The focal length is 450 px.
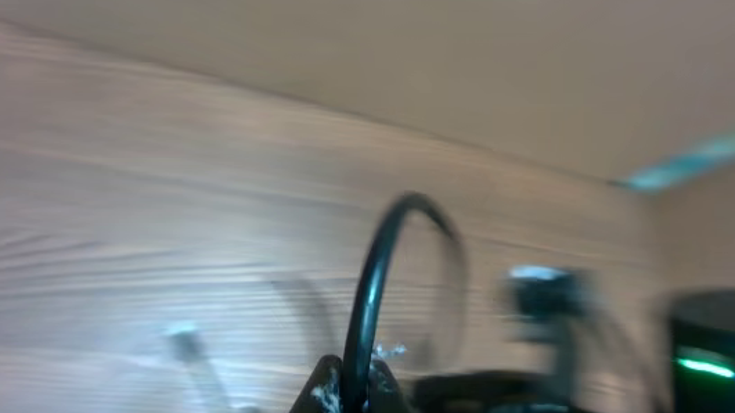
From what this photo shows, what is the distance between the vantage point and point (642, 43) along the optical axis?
58.8 centimetres

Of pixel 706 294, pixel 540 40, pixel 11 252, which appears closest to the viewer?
pixel 706 294

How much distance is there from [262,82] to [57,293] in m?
0.368

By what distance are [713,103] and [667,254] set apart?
0.316 metres

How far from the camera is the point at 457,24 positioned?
55.9cm

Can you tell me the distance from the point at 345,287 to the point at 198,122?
291 mm

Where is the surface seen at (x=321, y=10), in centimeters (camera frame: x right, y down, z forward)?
(-5.4, -23.0, 53.7)

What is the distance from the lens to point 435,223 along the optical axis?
69.6 cm

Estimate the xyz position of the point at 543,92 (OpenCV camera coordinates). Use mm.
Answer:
(260, -168, 673)

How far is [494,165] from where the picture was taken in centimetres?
80.6

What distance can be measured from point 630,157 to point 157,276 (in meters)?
0.822

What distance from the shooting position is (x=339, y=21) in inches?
21.73

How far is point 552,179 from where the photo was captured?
85.9 centimetres

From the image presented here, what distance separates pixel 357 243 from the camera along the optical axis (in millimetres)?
625

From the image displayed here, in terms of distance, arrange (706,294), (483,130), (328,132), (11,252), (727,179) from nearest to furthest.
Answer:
(706,294), (11,252), (328,132), (483,130), (727,179)

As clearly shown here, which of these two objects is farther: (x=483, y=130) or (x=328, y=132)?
(x=483, y=130)

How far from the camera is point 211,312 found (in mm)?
508

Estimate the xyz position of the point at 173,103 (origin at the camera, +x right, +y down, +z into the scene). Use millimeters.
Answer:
(-254, -135, 590)

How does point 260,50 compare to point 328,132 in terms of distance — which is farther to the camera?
point 328,132

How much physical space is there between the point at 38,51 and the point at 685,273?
108.9 cm

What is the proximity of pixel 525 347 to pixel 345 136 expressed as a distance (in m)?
0.422

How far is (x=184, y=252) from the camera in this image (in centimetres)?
52.1

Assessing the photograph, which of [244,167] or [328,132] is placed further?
[328,132]
